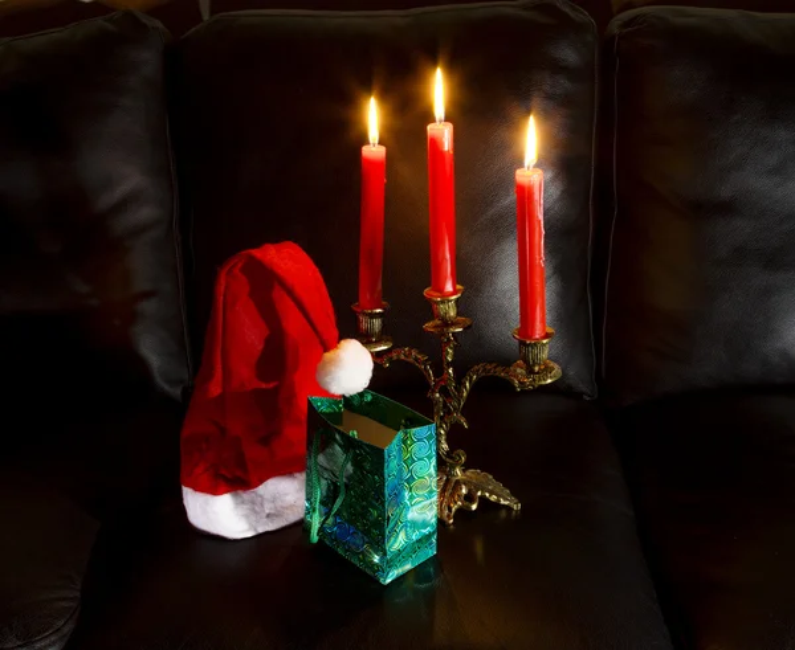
Relative to the camera, the santa hat at (261, 391) sits at a depth of 1.32 m.
From the camera's viewpoint, the closer of pixel (9, 356) and the three-armed candle holder is the three-armed candle holder.
Looking at pixel (570, 142) and the white pom-pom, the camera sits closer to the white pom-pom.
Comparing the shiny green gift bag at (371, 482) with pixel (663, 325), the object at greater depth is pixel (663, 325).
Measured in 3D, the distance from the white pom-pom at (346, 368) to the three-armed candle holder at (456, 392) is 0.12 m.
The lit candle at (441, 197) and the santa hat at (261, 391) sit about 0.29 m from each other.
